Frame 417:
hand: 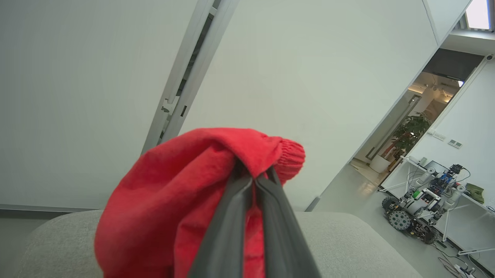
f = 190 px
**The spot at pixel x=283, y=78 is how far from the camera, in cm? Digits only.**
63.5

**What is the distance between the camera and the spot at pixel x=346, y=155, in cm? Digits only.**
107.3

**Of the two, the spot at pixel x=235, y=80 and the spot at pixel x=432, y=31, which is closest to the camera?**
spot at pixel x=235, y=80

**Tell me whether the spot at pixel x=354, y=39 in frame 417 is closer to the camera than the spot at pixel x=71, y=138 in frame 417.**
No

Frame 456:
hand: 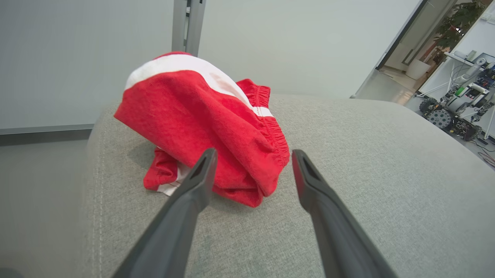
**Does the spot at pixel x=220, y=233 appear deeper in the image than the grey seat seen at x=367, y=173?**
No

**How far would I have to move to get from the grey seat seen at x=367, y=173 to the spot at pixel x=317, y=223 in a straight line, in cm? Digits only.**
29.3

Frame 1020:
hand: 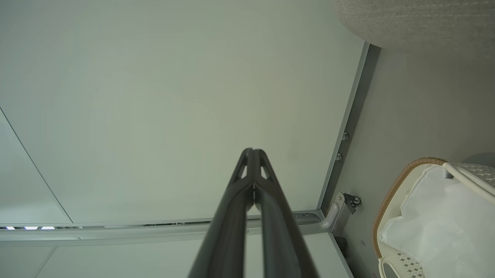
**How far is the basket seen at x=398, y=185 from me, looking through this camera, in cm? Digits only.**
39.6

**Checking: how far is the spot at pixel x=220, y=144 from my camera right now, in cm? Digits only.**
71.6

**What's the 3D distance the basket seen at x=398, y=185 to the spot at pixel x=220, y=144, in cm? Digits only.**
53.5

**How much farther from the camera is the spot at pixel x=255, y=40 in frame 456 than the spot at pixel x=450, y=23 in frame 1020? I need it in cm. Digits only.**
48.9

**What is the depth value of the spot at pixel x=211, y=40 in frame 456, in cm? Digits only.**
57.6

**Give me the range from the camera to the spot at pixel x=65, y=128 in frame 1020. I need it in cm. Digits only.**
62.4

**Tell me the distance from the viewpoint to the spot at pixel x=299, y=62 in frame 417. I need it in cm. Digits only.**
62.9

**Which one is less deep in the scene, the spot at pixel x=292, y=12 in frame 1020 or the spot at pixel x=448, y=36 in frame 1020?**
spot at pixel x=448, y=36 in frame 1020

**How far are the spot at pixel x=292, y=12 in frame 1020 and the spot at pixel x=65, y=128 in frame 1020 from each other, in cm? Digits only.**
82.3

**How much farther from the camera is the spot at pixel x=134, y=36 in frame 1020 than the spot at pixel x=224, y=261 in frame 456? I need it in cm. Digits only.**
35.4

